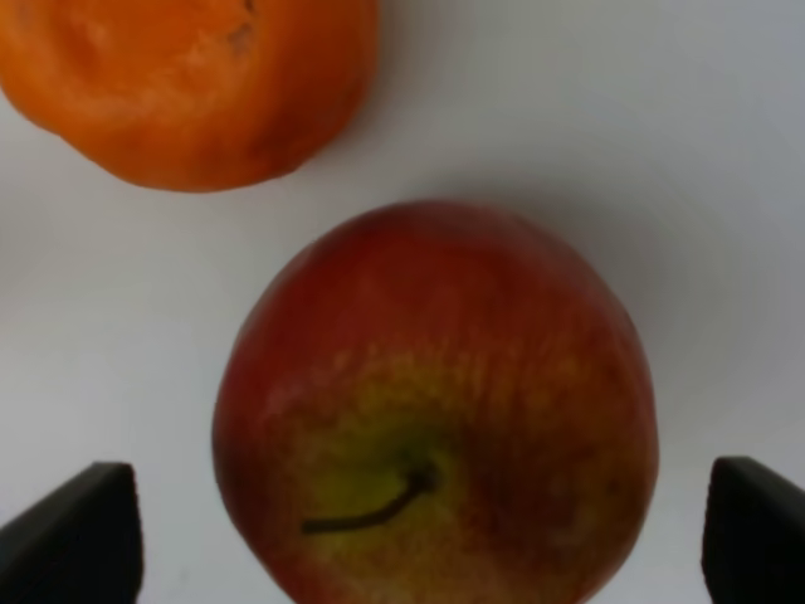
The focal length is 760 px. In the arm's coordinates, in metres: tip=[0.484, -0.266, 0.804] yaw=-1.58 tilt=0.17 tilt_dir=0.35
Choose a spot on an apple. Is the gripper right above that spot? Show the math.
Apple: at (434, 424)
Spot straight below the gripper: (432, 501)
Offset right in the picture ≈ 0.001 m
Offset up in the picture ≈ 0.013 m
Picture right, in the arm's axes = (cos(yaw), sin(yaw)) = (cos(-1.58), sin(-1.58)) = (-0.009, -1.000)
Picture up, in the arm's axes = (-sin(yaw), cos(yaw)) = (1.000, -0.009)
Move = offset right · picture right + offset up · picture up = 0.001 · (-0.009, -1.000) + 0.013 · (1.000, -0.009) = (0.013, -0.001) m
New position = tip + move = (0.484, -0.266) + (0.013, -0.001) = (0.497, -0.267) m
Distance to move = √(0.013² + (-0.001)²) = 0.013 m
Lined up (within 0.02 m)? 0.013 < 0.02, so yes
